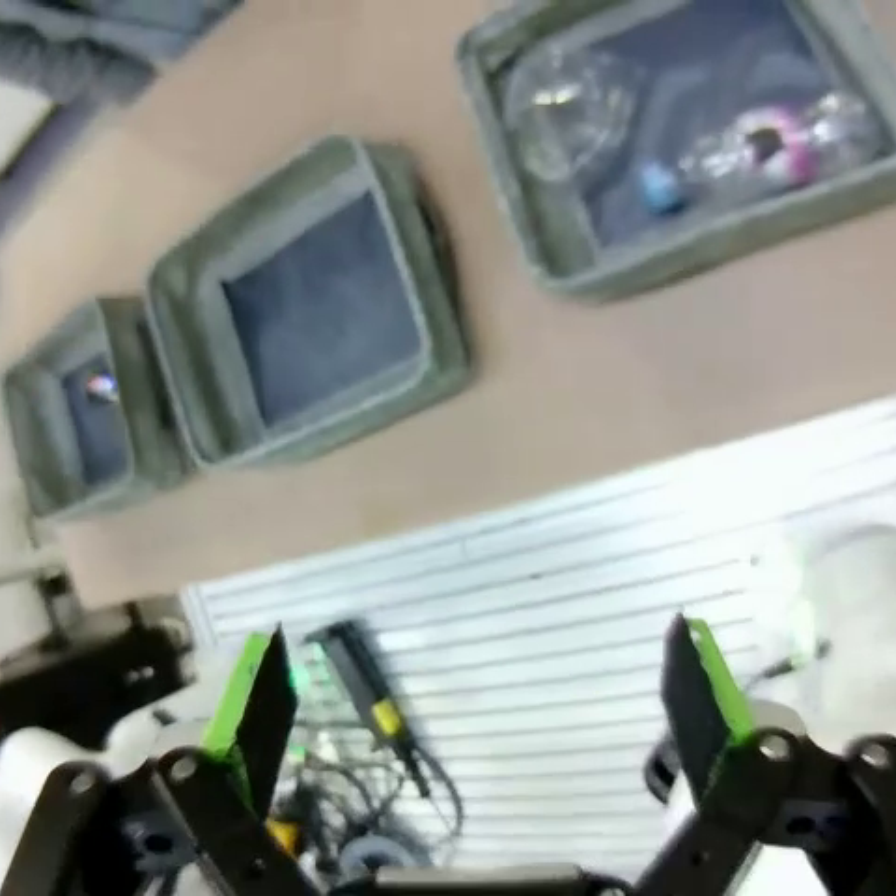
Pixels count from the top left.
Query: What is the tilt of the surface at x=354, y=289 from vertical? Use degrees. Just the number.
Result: 90
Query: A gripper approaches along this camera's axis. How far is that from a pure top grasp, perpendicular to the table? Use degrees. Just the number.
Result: 30
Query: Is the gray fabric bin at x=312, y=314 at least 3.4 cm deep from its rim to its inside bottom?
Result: Yep.
